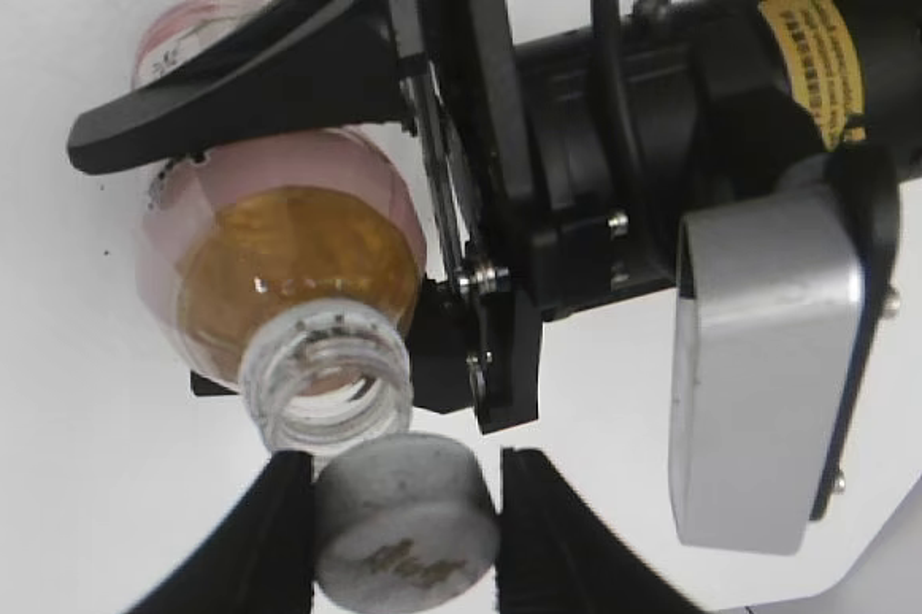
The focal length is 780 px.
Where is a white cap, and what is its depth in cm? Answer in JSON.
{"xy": [402, 525], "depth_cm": 10.5}
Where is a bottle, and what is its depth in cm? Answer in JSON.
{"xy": [295, 270], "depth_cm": 13.6}
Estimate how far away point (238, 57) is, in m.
0.152
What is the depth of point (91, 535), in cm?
40.1
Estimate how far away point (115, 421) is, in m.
0.368
